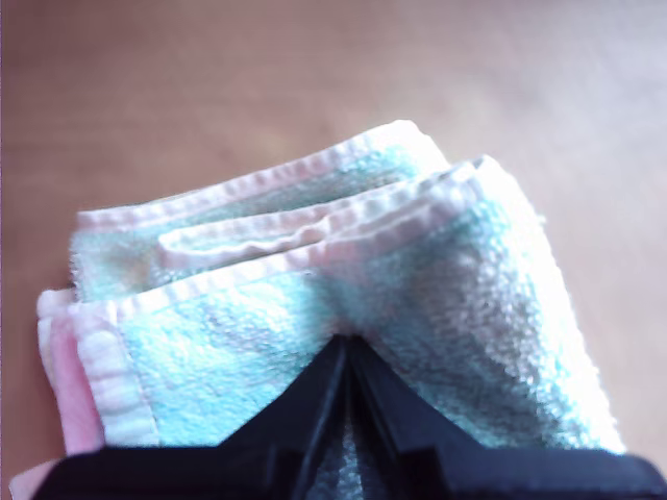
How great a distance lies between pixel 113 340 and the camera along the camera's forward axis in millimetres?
124

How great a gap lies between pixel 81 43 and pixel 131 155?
0.042 meters

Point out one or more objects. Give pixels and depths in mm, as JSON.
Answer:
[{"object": "tea towel", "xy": [417, 271], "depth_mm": 114}]

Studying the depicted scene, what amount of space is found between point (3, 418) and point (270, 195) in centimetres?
10.5

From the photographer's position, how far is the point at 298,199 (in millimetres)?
138

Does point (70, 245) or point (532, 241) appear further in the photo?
point (70, 245)

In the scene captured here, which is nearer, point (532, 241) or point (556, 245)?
point (532, 241)

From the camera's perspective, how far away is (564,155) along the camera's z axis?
0.141m

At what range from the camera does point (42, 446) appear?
0.140 metres

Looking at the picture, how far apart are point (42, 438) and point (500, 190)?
0.482 feet

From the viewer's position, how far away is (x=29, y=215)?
147 mm

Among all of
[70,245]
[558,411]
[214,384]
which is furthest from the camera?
[70,245]

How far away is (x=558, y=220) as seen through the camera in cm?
13.9

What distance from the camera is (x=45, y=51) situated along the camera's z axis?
153 millimetres

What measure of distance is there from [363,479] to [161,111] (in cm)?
12.1

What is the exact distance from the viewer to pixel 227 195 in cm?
13.9

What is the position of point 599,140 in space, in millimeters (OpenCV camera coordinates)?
(77, -33, 141)

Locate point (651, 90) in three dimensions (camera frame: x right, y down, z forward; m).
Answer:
(0.094, -0.049, 0.142)
